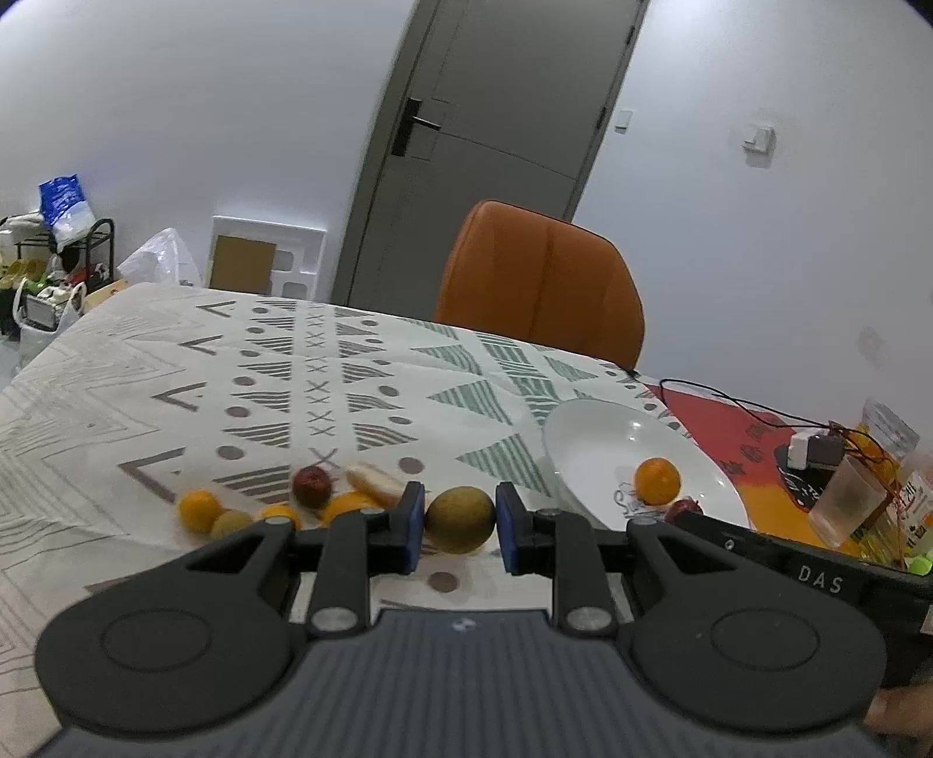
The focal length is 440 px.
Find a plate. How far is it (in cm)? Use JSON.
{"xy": [589, 444], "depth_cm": 38.0}
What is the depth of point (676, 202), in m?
1.158
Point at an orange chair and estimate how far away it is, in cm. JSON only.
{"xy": [540, 279], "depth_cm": 83.6}
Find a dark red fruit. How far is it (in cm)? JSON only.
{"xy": [312, 484], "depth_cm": 23.9}
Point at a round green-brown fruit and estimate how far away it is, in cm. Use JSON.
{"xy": [459, 519], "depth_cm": 12.8}
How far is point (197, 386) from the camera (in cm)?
29.5
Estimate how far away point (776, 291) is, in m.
0.823
